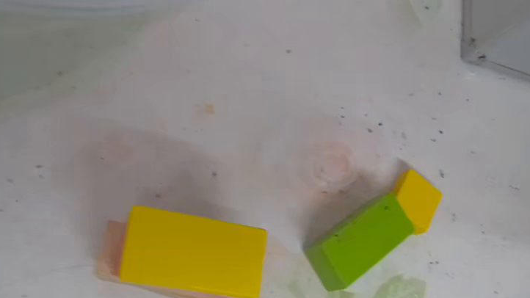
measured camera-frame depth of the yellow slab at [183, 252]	21 cm.
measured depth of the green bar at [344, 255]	29 cm.
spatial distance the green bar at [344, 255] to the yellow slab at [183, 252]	11 cm.
